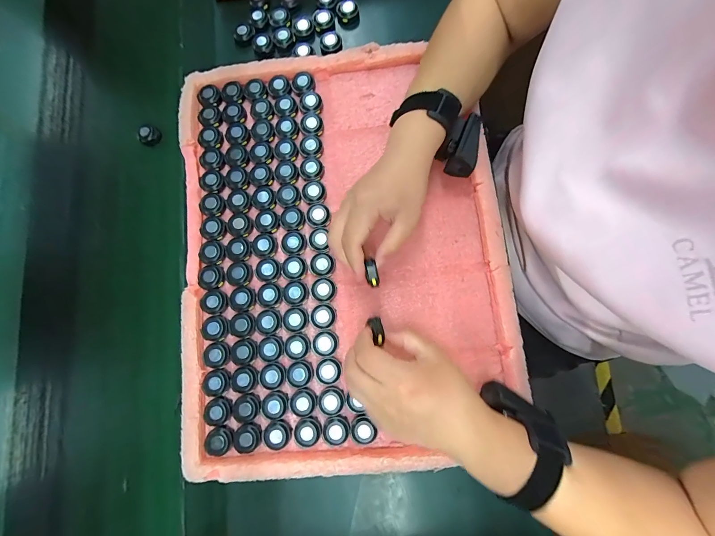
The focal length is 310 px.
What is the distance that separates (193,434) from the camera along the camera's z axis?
341mm

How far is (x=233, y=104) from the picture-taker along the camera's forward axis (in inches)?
16.04

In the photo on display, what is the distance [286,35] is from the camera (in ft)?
1.423

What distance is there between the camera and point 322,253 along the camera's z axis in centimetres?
37.1

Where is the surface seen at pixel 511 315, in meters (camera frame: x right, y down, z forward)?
(0.170, 0.052, 0.340)

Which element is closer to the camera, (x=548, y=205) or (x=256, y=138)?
(x=548, y=205)

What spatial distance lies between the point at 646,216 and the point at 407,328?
0.228 meters

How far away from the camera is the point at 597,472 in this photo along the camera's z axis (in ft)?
0.844

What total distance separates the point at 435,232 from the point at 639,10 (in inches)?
9.05

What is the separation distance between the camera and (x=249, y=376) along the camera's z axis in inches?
13.78

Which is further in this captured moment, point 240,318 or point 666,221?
point 240,318

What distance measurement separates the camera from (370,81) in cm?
41.3

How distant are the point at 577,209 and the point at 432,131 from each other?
148mm

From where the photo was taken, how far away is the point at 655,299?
207 millimetres

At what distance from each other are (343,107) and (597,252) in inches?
13.11

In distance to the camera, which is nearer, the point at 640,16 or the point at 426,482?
the point at 640,16

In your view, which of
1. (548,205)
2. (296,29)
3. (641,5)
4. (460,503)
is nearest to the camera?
(641,5)

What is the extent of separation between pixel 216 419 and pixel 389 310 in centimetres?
22.6

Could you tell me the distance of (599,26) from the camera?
0.735 ft

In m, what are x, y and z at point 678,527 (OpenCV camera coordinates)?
(0.229, 0.186, 0.222)

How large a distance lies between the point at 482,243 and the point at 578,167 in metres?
0.125

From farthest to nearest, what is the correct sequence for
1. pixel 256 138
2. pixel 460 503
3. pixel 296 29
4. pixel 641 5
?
pixel 296 29 > pixel 256 138 > pixel 460 503 > pixel 641 5

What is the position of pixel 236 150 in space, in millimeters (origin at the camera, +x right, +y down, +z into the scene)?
(-155, -150, 396)
